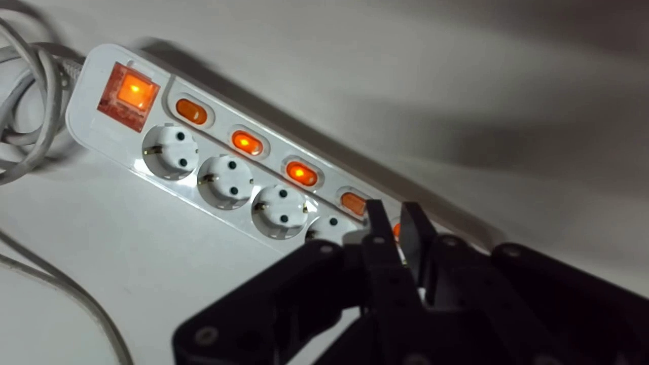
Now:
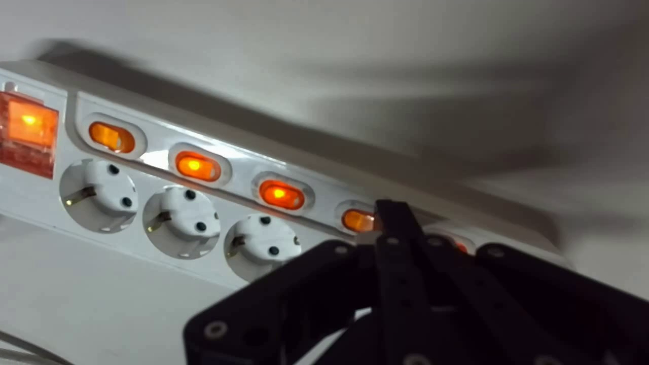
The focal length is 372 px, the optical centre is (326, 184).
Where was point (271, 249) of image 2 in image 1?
[282, 217]
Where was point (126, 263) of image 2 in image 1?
[161, 214]
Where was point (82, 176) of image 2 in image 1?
[155, 137]
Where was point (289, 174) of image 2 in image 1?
[309, 160]
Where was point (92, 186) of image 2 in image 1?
[160, 146]
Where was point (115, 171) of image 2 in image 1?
[181, 138]
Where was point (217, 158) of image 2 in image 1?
[262, 140]
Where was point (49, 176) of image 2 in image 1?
[139, 131]
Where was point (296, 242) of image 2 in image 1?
[304, 211]
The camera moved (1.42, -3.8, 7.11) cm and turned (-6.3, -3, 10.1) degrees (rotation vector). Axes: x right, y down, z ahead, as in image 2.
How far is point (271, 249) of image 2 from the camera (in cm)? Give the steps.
Match in image 1: (282, 217)
Lens distortion: small
Corrected for the turn = (282, 217) rotated by (6.3, 3, -10.1) degrees = (305, 182)
Disparity in y = 182 - 249 = -67 px
Pixels from centre = 182 - 184 = -2 px
Depth = (focal length * move down - pixels from centre * move ahead) / disparity = (372 * (-3.8) - (-2) * 7.11) / (-67) = (-1413.6 - (-14.22)) / (-67) = -1399.38 / (-67) = 20.9 cm
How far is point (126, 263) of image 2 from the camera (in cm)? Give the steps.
Match in image 1: (161, 214)
Lens distortion: small
Corrected for the turn = (161, 214) rotated by (6.3, 3, -10.1) degrees = (189, 199)
Disparity in y = 199 - 263 = -64 px
Pixels from centre = 199 - 184 = 15 px
Depth = (focal length * move down - pixels from centre * move ahead) / disparity = (372 * (-3.8) - 15 * 7.11) / (-64) = (-1413.6 - 106.65) / (-64) = -1520.25 / (-64) = 23.8 cm
